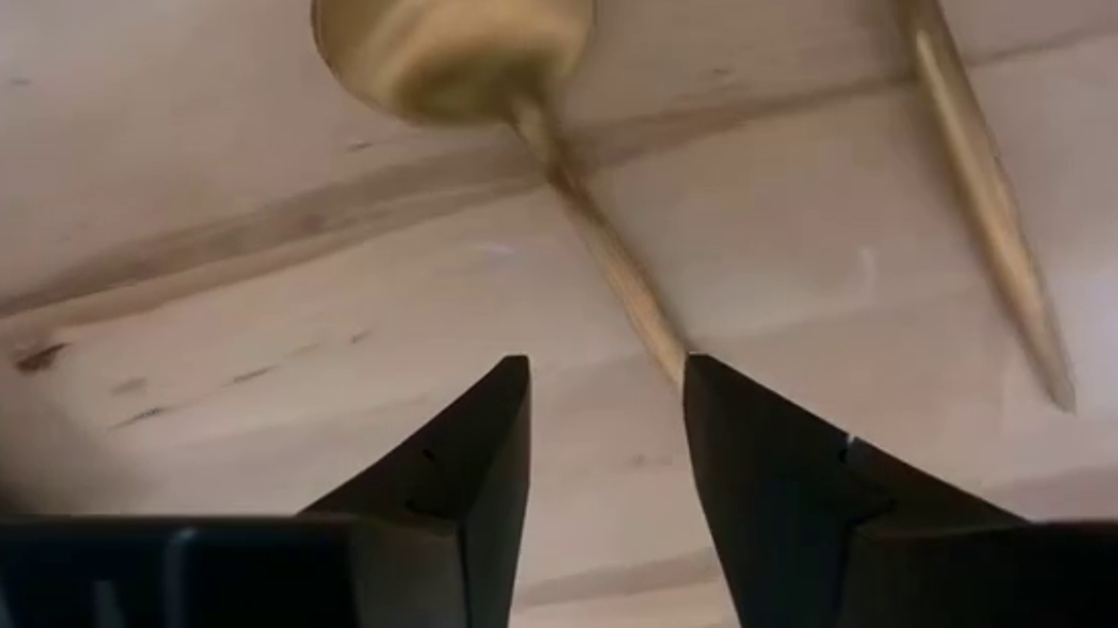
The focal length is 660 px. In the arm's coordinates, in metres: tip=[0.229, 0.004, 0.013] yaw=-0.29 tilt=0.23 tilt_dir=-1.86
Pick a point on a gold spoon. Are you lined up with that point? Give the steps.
Gold spoon: pixel (452, 9)
Spot straight below the gripper: (608, 285)
Offset right in the image ≈ -0.025 m
Offset up in the image ≈ 0.055 m
Image right, in the arm's axes = (cos(yaw), sin(yaw)) = (cos(-0.29), sin(-0.29)) = (0.958, -0.286)
Image up, in the arm's axes = (-sin(yaw), cos(yaw)) = (0.286, 0.958)
Move = offset right * image right + offset up * image up = -0.025 * (0.958, -0.286) + 0.055 * (0.286, 0.958) = (-0.008, 0.060) m
New position = tip + move = (0.229, 0.004) + (-0.008, 0.060) = (0.221, 0.064) m
Length of the move = sqrt((-0.008)^2 + 0.060^2) = 0.061 m
Lined up (within 0.02 m)? 0.061 >= 0.02, so no
